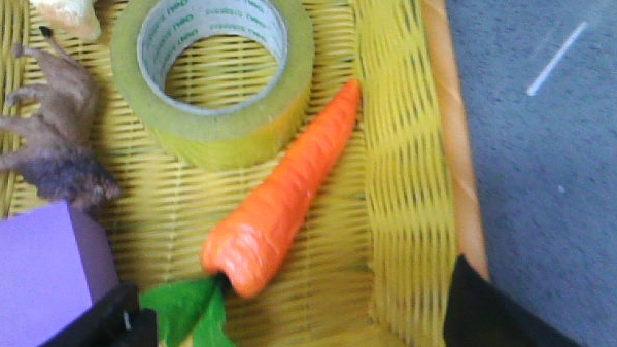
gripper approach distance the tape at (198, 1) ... 21.6 cm.
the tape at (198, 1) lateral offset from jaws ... Left 5.7 cm.
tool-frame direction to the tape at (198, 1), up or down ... Up.
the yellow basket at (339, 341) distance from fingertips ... 15.7 cm.
